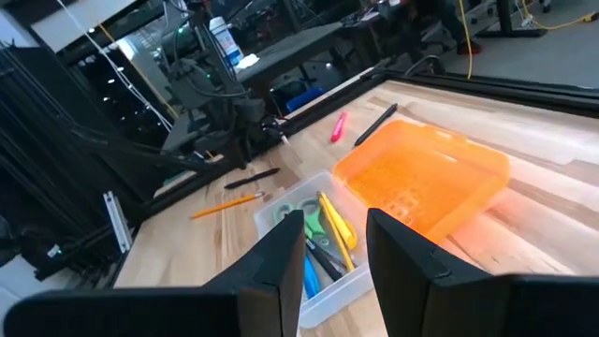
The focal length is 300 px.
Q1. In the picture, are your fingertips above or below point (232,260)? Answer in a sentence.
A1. In the picture, the fingertips are above point (232,260).

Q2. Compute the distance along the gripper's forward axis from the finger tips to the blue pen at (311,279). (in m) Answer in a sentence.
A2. The forward offset of the blue pen at (311,279) from the gripper's fingertips along the gripper's pointing direction is 0.169 meters.

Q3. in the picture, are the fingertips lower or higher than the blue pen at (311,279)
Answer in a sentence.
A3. In the picture, the fingertips appear higher than the blue pen at (311,279).

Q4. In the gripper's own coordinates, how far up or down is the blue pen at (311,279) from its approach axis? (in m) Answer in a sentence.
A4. For the arm to point straight at the blue pen at (311,279), its up/down shift in gripper coordinates is 0.172 meters down.

